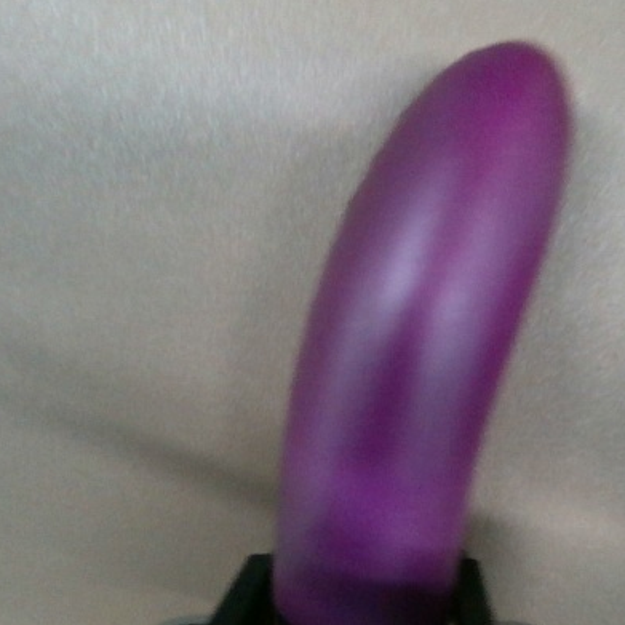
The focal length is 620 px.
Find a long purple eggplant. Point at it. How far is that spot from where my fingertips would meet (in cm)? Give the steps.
Where the fingertips would meet: pixel (360, 615), depth: about 16.4 cm
Long purple eggplant: pixel (432, 269), depth: about 8.8 cm
Forward = object depth - fingertip depth = 8.8 - 16.4 = -7.6 cm
Right of the fingertips: about 1.5 cm
Down from the fingertips: about -7.8 cm
Total distance = sqrt(forward^2 + right^2 + down^2) = sqrt((-7.6)^2 + 1.5^2 + (-7.8)^2) = 11.0 cm
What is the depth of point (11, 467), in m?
0.154
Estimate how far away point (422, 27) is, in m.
0.124
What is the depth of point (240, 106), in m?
0.130
